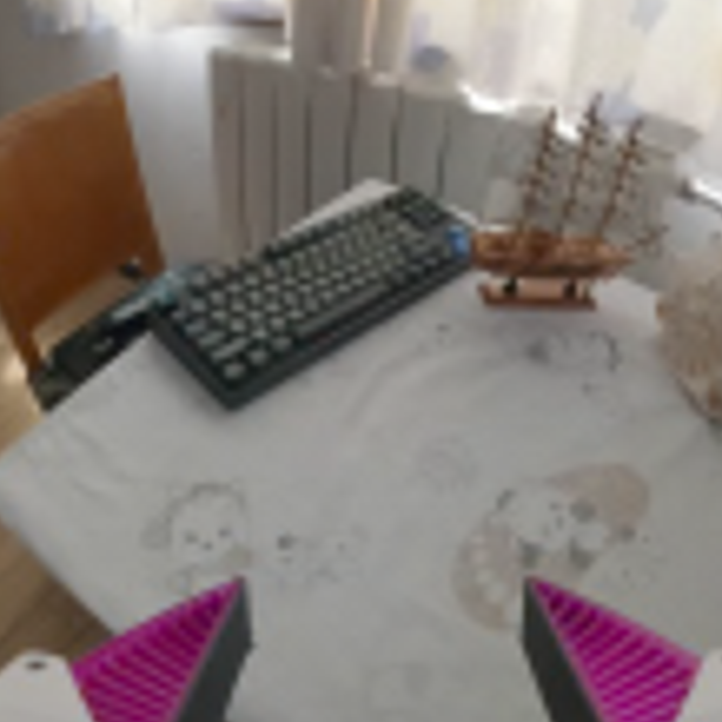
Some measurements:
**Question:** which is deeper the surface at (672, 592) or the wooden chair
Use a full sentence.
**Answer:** For the surface at (672, 592) versus the wooden chair, the deeper object is the wooden chair.

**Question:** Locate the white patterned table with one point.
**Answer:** (447, 559)

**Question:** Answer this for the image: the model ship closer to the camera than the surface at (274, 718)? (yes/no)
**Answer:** no

